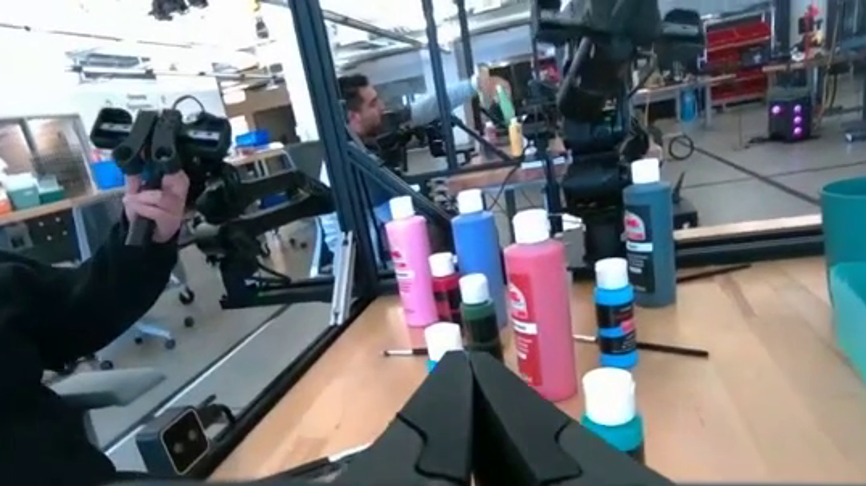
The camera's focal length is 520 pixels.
Tell me the distance from the viewpoint to the pink-red bottle at (533, 258).
(A) 26 cm (B) 41 cm (C) 64 cm (D) 17 cm
B
Need the left-right offset of the pink-red bottle at (533, 258) wrt the fingertips.
(A) 8 cm to the left (B) 8 cm to the right
B
